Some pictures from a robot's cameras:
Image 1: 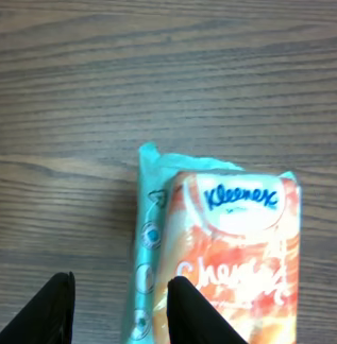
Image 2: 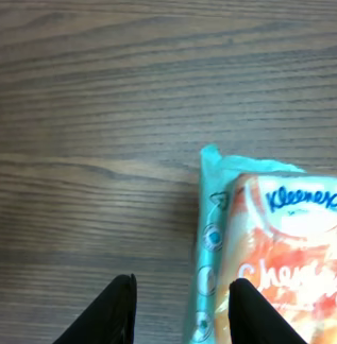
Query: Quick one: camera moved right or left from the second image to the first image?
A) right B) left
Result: A)
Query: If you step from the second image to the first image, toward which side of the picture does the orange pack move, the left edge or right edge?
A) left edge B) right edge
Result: A)
